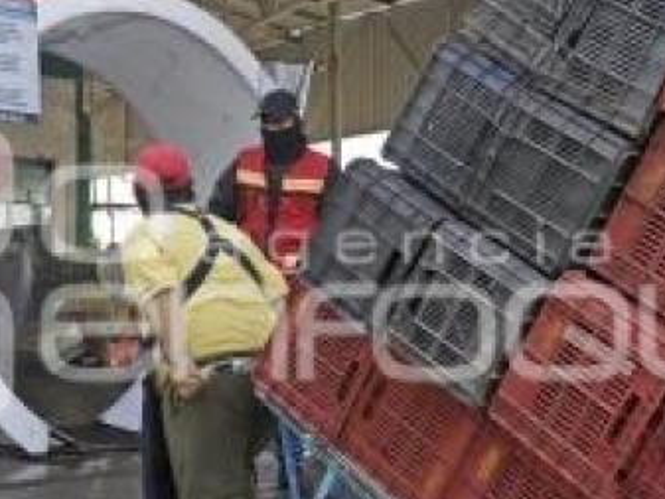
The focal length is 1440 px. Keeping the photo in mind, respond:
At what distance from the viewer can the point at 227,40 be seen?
9247mm

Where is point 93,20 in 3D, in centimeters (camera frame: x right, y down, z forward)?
(-147, -141, 883)

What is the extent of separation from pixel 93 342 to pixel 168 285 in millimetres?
6846

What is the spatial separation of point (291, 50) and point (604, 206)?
13082mm

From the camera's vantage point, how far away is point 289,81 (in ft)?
32.5

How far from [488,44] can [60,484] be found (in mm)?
4251

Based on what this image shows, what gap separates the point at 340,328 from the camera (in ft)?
13.2

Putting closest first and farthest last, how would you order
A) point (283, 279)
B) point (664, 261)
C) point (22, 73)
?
point (664, 261)
point (283, 279)
point (22, 73)

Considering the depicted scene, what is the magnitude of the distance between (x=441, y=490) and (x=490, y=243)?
0.65 metres

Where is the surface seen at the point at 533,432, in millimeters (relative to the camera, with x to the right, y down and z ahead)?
(474, 434, 3441)

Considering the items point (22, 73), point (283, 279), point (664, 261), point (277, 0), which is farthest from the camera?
point (277, 0)

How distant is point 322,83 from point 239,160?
10889 millimetres

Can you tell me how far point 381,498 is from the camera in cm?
385

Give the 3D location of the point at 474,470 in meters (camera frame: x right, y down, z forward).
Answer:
(0.36, 0.56, 3.65)

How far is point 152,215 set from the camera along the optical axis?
4.67 metres

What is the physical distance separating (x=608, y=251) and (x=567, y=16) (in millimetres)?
625

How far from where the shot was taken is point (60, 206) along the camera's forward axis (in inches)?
591

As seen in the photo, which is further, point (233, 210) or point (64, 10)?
point (64, 10)

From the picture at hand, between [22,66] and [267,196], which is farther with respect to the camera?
[22,66]

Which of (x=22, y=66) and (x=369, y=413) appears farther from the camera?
(x=22, y=66)

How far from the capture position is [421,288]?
3.73 metres

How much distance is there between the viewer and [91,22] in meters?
8.88

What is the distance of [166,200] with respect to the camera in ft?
16.3
